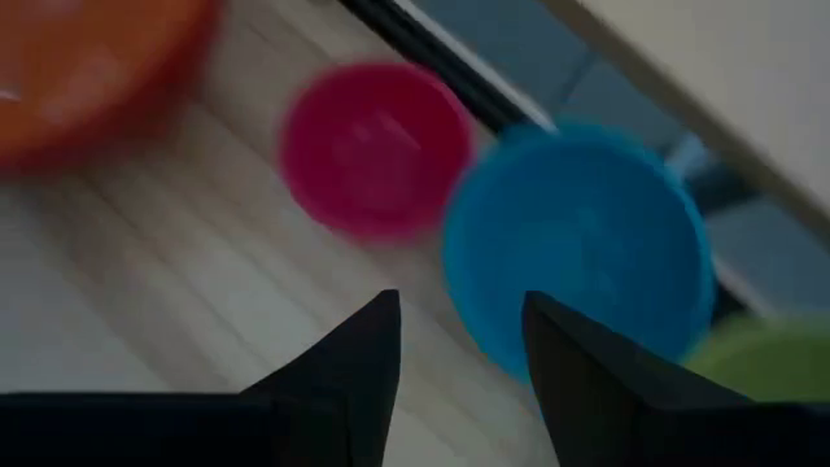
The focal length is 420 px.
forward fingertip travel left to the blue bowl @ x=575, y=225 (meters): 0.16
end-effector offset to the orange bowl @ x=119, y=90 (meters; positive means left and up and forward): (0.15, 0.05, 0.10)
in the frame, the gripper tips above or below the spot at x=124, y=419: above
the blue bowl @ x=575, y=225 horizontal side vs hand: right
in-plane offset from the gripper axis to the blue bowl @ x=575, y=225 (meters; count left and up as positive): (-0.09, -0.03)
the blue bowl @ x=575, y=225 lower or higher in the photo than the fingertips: higher
